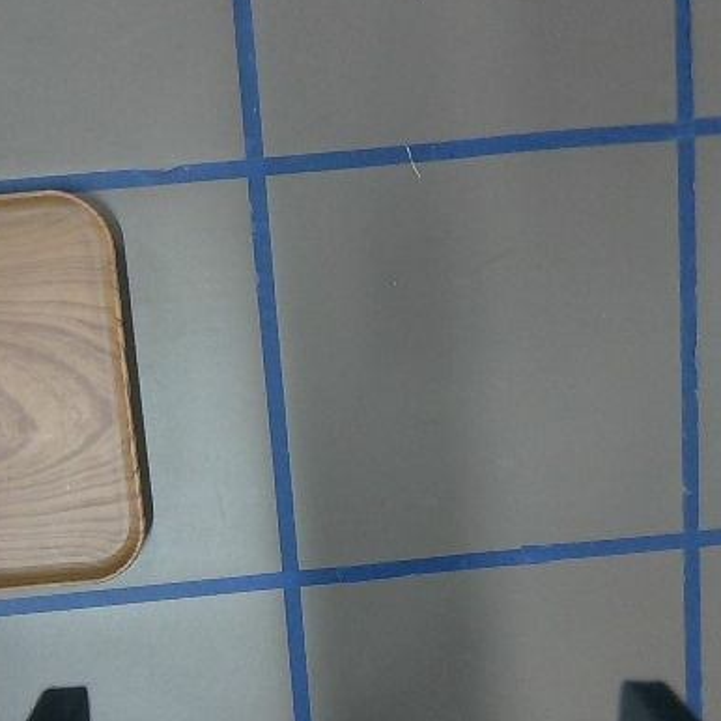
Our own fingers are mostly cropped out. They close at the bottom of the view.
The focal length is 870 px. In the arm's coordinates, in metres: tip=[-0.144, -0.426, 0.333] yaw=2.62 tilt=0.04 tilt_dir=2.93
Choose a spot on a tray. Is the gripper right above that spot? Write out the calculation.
Tray: at (34, 374)
Going straight down, the gripper lands at: (285, 434)
Gap right in the image ~ -0.143 m
Gap up in the image ~ 0.039 m
Image right, in the arm's axes = (cos(yaw), sin(yaw)) = (cos(2.62), sin(2.62)) = (-0.867, 0.498)
Image up, in the arm's axes = (-sin(yaw), cos(yaw)) = (-0.498, -0.867)
Move = gap right * image right + gap up * image up = -0.143 * (-0.867, 0.498) + 0.039 * (-0.498, -0.867) = (0.105, -0.105) m
Goal = tip + move = (-0.144, -0.426) + (0.105, -0.105) = (-0.039, -0.531) m
Distance to move = sqrt(0.105**2 + (-0.105)**2) = 0.148 m
Lined up (within 0.02 m)? 0.148 >= 0.02, so no
